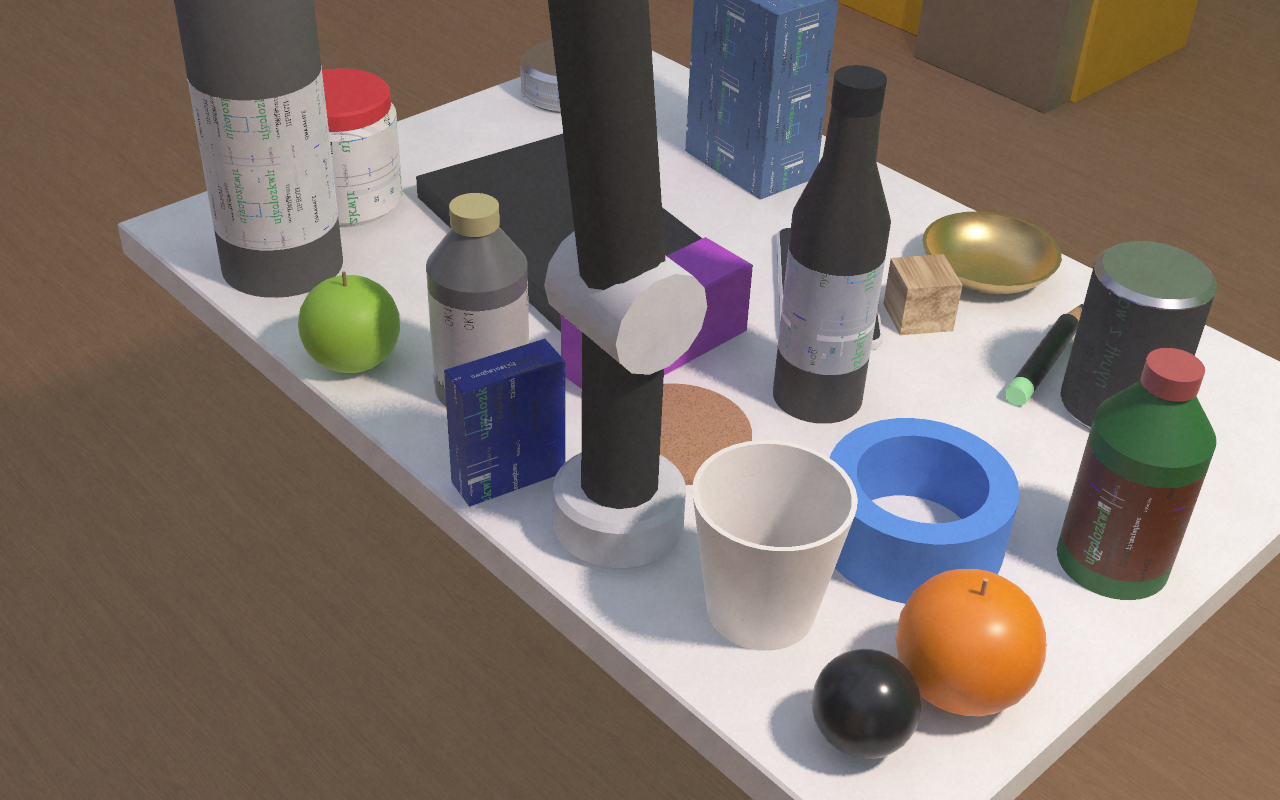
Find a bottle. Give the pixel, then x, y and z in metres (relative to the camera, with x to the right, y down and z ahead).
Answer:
[835,261], at (0.117, -0.083, 0.876)

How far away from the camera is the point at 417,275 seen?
1074mm

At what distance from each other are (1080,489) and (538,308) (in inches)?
15.89

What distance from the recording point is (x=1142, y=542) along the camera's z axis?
2.652 feet

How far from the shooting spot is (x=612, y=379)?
776 millimetres

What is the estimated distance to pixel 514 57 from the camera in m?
2.80

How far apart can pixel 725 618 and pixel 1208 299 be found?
363 millimetres

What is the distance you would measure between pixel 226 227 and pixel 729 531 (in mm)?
438

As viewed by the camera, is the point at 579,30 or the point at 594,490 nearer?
the point at 579,30

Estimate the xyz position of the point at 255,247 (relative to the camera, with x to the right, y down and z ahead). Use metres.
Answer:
(-0.268, -0.106, 1.020)

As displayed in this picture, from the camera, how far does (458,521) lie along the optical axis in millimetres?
883

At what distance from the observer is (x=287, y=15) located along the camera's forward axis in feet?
3.05

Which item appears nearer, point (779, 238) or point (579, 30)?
point (579, 30)

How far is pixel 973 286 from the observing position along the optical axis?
1.05m

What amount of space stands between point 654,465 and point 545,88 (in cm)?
54.2

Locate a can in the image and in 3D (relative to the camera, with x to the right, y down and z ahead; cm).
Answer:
(1133, 319), at (30.1, -4.9, 89.3)

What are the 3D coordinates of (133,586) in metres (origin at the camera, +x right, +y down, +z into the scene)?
(-0.584, 0.215, 1.686)

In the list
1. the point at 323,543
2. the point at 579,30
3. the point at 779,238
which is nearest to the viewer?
the point at 579,30

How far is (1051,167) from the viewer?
8.288ft
